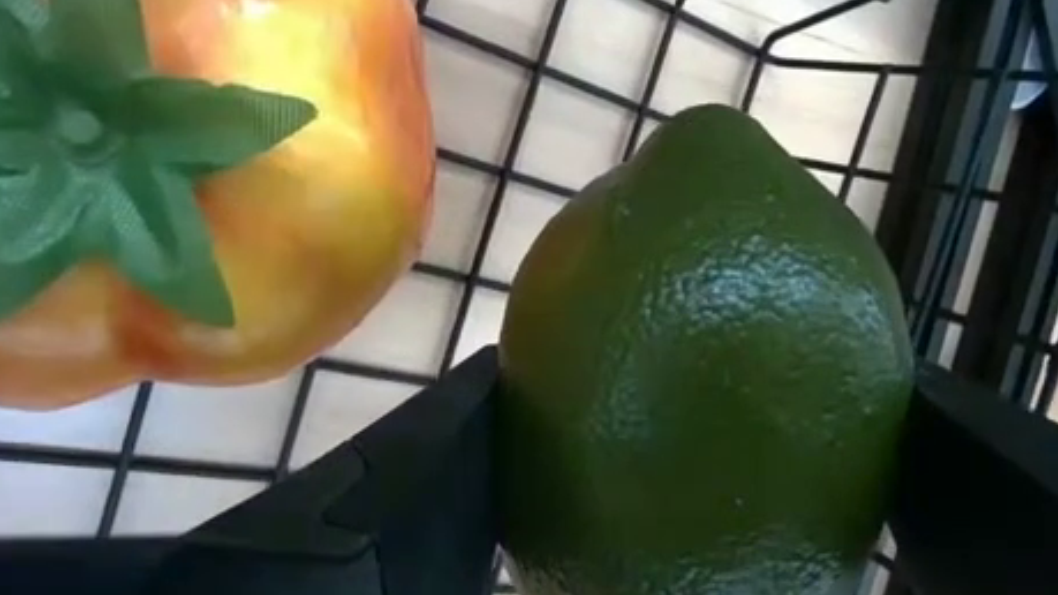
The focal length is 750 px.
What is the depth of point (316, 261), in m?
0.10
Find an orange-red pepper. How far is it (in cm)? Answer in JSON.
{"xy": [277, 10], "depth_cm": 8.9}
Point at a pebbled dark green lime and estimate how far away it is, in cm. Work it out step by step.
Pixel: (708, 367)
Endpoints: (501, 392), (909, 392)
Apparent size = 909 − 501 = 408 px
Actual size ≈ 4.8 cm
Depth = focal length × actual size ÷ apparent size = 750 × 4.8 ÷ 408 = 8.8 cm
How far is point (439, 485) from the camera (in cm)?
7.1
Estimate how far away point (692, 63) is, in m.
0.19
